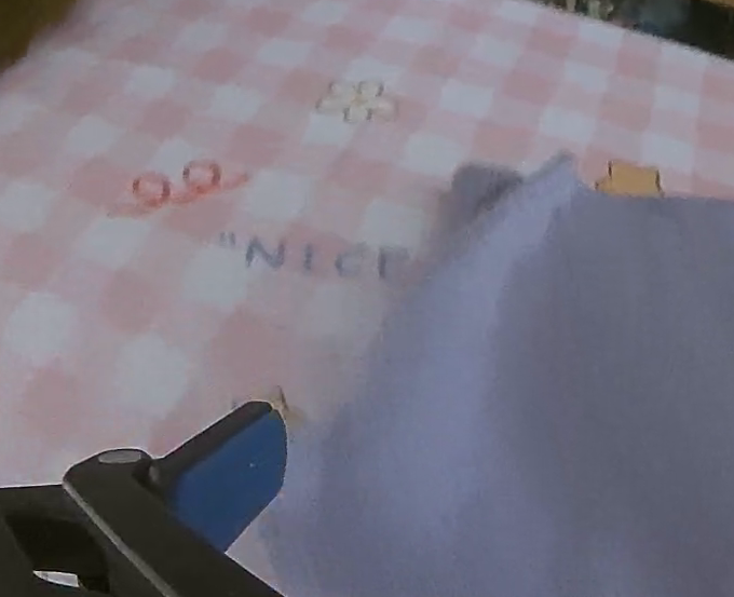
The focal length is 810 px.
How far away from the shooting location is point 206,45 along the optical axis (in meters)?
0.422

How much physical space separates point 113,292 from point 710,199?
0.252m

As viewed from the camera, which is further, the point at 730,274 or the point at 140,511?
the point at 730,274

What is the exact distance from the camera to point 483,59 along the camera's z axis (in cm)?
42.2

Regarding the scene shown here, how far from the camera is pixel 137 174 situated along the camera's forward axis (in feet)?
1.142

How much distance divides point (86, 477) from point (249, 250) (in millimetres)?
226

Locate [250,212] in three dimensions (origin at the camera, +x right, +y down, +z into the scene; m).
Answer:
(-0.049, -0.035, 0.334)

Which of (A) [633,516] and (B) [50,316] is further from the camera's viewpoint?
(B) [50,316]

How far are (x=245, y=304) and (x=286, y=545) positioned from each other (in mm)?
103

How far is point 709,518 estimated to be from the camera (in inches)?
9.06

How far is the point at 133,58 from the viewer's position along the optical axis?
0.413 metres

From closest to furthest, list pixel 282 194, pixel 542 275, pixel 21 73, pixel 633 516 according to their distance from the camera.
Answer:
pixel 633 516
pixel 542 275
pixel 282 194
pixel 21 73

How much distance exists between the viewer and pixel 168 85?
395mm

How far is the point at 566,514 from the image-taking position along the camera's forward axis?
23.1 centimetres

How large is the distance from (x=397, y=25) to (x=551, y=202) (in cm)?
18.8

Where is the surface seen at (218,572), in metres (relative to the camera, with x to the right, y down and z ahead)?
(-0.016, 0.027, 0.077)

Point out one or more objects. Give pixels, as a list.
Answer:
- folded garment (615, 389)

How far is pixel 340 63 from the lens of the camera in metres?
0.415
